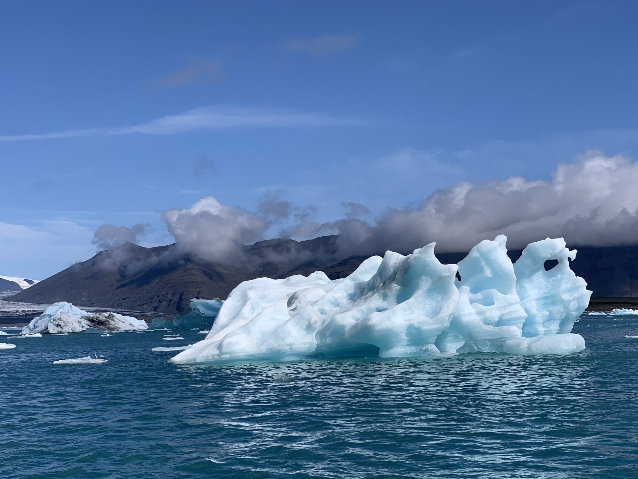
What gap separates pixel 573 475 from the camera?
10371 mm

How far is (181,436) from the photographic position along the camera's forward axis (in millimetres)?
14517

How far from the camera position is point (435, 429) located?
1416cm

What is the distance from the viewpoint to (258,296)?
3573 cm

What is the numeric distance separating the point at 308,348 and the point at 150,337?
5067 centimetres

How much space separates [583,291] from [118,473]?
28104mm

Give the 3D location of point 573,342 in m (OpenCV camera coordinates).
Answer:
(13.37, 5.43, 29.99)

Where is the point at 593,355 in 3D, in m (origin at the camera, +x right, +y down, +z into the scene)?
(15.66, 6.62, 32.51)

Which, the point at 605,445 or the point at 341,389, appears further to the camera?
the point at 341,389

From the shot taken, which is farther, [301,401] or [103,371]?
[103,371]

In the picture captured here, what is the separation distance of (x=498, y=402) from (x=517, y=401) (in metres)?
0.57

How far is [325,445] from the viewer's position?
13.0m

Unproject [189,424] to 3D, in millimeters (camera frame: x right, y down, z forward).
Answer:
(-3587, 5115, 15940)

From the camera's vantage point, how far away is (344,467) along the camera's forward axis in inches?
445

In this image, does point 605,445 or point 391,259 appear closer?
point 605,445

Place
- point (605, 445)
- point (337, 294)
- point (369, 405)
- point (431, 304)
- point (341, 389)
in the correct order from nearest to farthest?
point (605, 445) → point (369, 405) → point (341, 389) → point (431, 304) → point (337, 294)

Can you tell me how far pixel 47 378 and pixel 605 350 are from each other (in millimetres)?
32836

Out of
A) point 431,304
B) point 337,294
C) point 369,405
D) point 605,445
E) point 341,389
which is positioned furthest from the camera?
point 337,294

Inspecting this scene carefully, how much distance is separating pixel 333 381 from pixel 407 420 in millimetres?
7724

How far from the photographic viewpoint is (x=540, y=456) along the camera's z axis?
11.6 meters

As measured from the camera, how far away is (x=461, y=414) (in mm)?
15887

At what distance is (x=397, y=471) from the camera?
35.8 ft

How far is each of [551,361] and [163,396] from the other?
60.9ft
